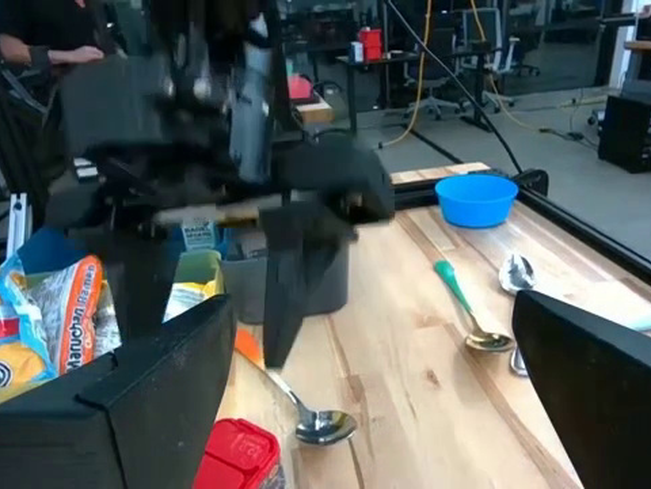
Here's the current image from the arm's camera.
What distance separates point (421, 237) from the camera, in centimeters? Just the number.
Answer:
62.7
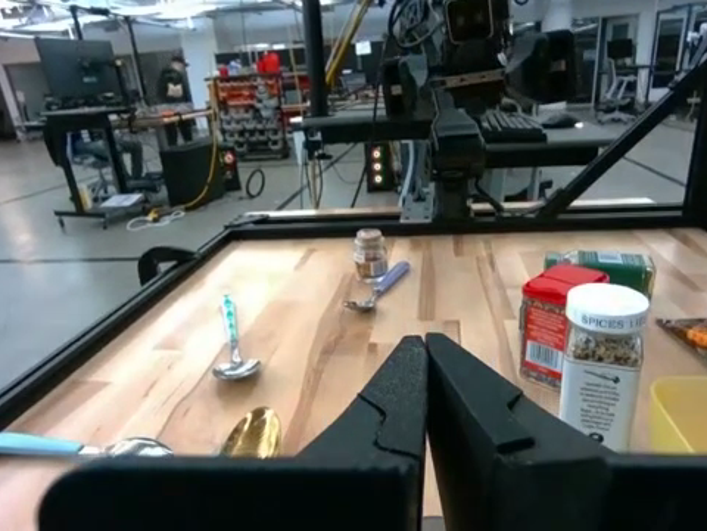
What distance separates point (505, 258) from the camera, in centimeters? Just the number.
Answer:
62.9
